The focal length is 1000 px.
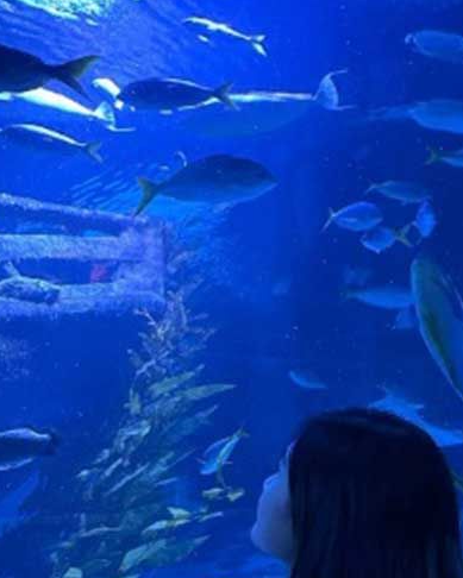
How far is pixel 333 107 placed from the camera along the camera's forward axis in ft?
22.5

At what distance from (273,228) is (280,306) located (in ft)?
1.74

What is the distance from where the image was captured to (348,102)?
6910 mm

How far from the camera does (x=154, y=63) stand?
6.75 metres

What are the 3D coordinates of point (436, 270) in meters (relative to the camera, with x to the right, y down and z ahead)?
(0.72, -0.07, 3.52)

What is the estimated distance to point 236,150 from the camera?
23.0 feet

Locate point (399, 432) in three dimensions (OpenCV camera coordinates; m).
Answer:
(0.19, 0.16, 1.14)

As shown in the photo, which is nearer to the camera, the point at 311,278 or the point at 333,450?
the point at 333,450

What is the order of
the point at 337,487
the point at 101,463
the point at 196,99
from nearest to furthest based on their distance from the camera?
the point at 337,487 → the point at 196,99 → the point at 101,463

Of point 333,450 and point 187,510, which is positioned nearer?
point 333,450

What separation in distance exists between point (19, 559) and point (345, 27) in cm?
400

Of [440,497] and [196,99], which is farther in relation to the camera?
[196,99]

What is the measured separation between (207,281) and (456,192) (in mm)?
1793

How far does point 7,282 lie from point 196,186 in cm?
239

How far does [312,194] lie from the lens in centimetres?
696

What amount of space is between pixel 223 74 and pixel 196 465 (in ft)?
8.76

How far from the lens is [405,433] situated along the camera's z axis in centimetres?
114

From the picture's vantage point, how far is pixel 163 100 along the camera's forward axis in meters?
4.48

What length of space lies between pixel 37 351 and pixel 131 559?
1494mm

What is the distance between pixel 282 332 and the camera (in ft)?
22.5

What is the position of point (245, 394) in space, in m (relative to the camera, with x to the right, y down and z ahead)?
(0.09, 0.70, 6.61)

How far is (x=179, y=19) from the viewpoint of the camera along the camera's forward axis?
22.0 feet

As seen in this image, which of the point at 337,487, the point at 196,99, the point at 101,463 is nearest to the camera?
the point at 337,487
